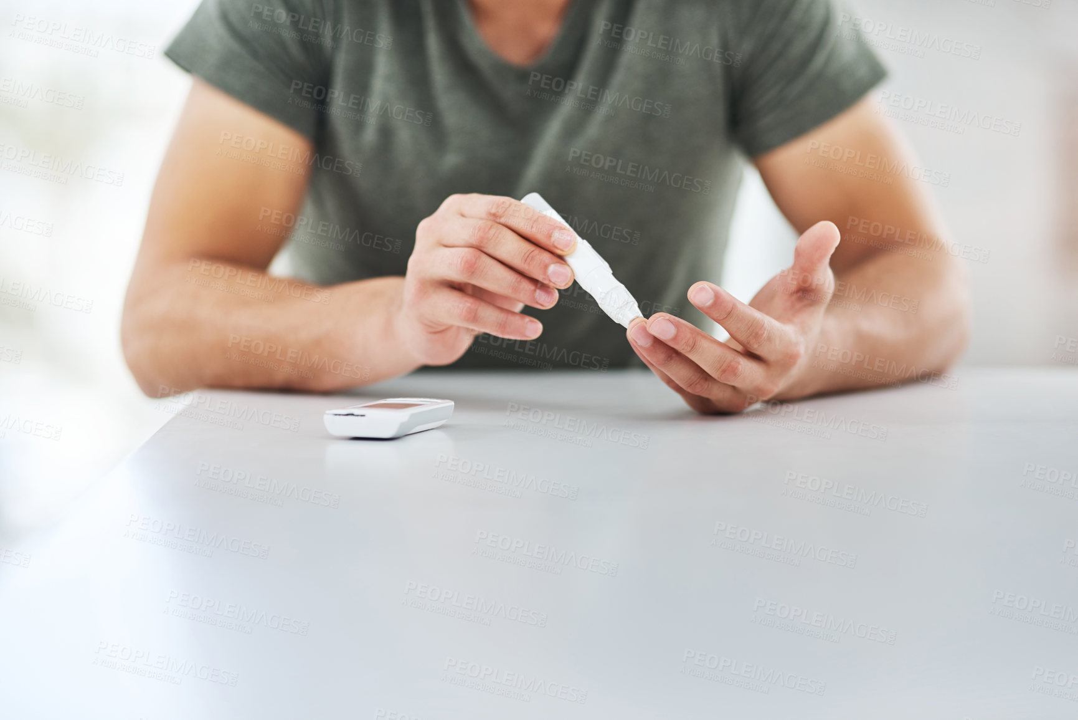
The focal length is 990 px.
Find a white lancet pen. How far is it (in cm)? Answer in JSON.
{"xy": [592, 271], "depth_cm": 58.0}
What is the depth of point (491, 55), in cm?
84.5
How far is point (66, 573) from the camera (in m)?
0.403
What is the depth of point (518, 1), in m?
0.859
